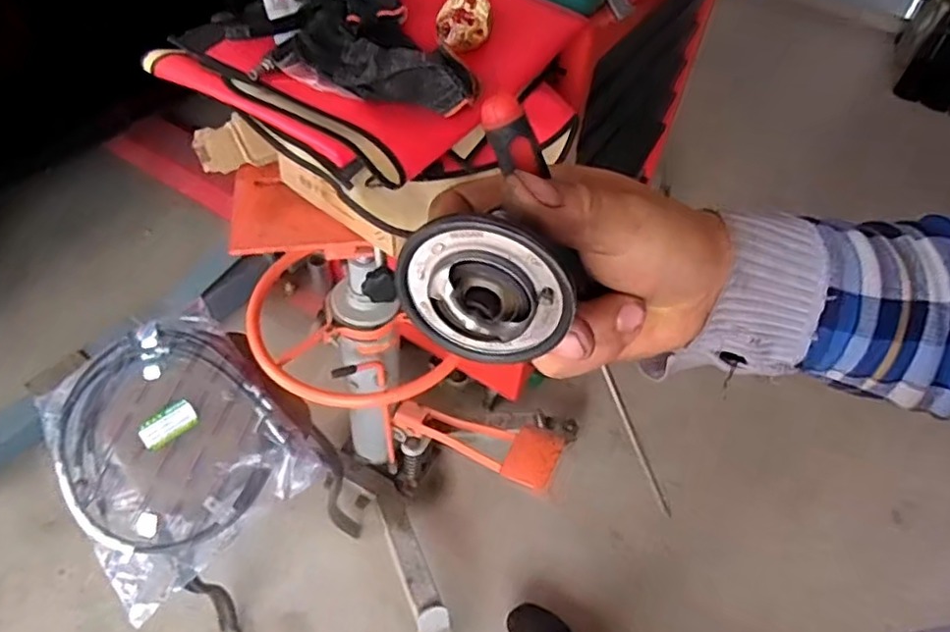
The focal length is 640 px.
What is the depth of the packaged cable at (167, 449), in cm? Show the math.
Edges: (78, 528), (262, 378)
Physical span ~ 36.5 cm
Apparent span = sqrt((262 - 78)**2 + (528 - 378)**2) = 237 px
Depth = focal length * physical span / apparent span = 640 * 36.5 / 237 = 98.6 cm
